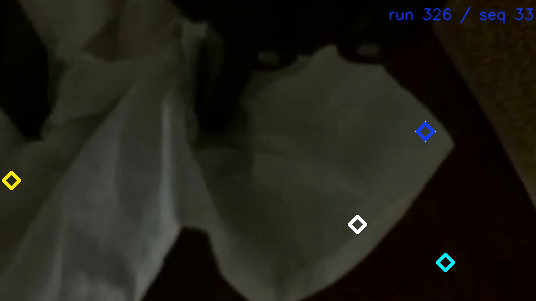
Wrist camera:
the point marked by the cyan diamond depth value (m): 0.143
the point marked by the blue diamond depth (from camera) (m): 0.139
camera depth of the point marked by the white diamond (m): 0.134
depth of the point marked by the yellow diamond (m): 0.143
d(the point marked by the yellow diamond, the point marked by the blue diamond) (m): 0.094
